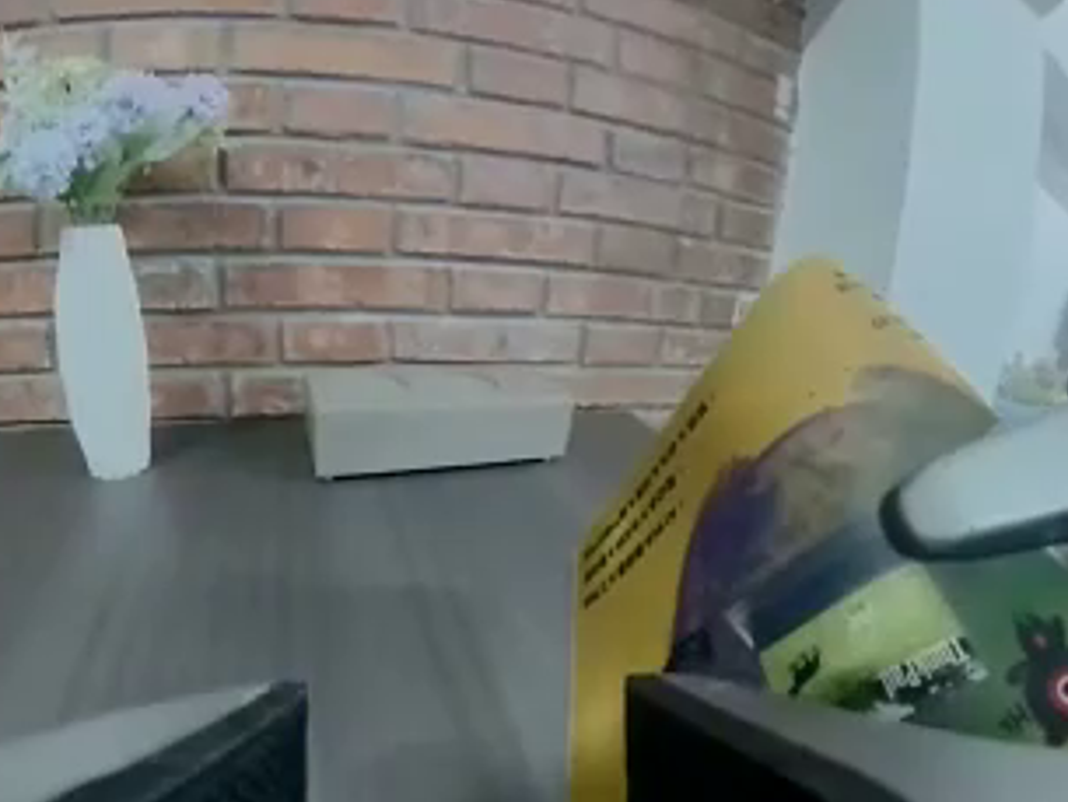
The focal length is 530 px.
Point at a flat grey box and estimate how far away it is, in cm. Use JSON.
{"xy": [439, 425], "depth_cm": 45.8}
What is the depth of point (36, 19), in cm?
34.7
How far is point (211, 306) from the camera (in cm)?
50.7
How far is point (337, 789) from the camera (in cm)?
19.5
